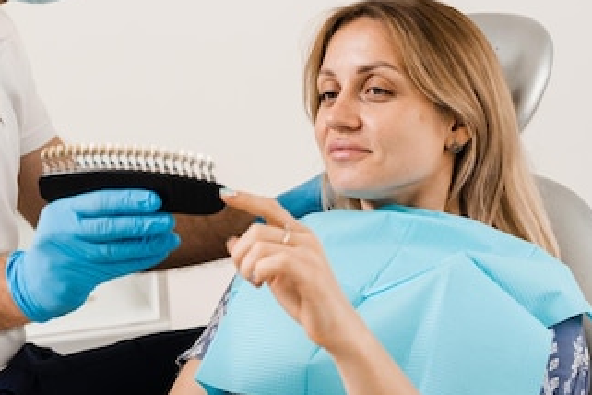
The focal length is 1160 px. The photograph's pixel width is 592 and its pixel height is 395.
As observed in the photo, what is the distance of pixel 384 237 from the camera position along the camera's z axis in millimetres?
1472

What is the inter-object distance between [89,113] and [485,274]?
173cm

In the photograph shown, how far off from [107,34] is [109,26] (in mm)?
19

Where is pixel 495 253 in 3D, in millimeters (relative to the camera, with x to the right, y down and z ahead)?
(236, 66, 1419)

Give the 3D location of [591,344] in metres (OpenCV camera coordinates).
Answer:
(0.36, 0.18, 1.48)

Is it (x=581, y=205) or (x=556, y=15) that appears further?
(x=556, y=15)

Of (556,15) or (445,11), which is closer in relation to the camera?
(445,11)

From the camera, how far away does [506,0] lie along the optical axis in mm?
2725

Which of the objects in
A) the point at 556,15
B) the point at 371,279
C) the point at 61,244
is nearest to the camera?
the point at 61,244

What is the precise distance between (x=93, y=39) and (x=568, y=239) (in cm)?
161

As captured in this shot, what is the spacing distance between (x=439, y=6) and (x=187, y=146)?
146cm

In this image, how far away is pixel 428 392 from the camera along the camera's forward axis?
4.20 ft

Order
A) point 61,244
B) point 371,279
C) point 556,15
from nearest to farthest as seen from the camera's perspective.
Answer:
point 61,244
point 371,279
point 556,15

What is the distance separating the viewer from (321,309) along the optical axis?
1.10 metres

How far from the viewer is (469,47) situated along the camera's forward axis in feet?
4.97

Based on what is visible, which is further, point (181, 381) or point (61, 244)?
point (181, 381)

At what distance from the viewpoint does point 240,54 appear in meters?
2.85

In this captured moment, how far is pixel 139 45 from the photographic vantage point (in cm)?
287

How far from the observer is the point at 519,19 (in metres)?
1.71

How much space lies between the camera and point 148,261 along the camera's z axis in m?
1.26

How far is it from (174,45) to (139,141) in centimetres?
26

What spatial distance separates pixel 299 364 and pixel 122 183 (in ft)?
1.05

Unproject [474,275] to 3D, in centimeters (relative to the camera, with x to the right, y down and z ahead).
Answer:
(20, 9, 136)
